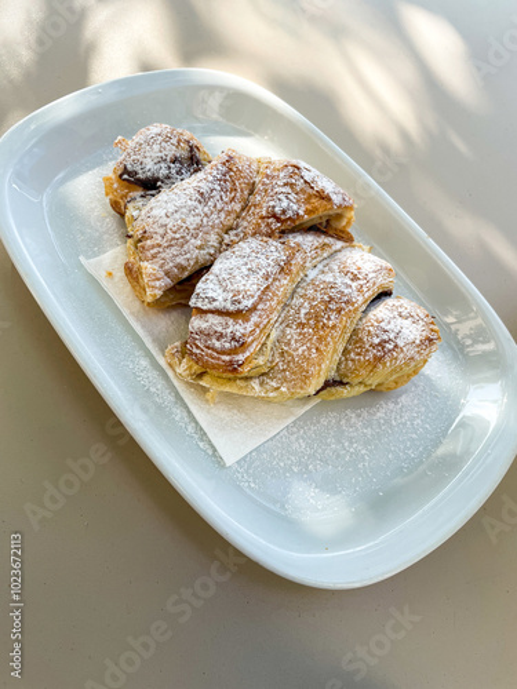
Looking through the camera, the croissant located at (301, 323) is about 42.2 centimetres away.
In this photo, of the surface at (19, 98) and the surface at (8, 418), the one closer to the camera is the surface at (8, 418).
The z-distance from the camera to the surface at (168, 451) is 40.6 centimetres.
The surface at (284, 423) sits 43.5 centimetres from the camera.
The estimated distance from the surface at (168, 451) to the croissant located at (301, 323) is 8.6 centimetres.
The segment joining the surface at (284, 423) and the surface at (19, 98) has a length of 26.0 centimetres.
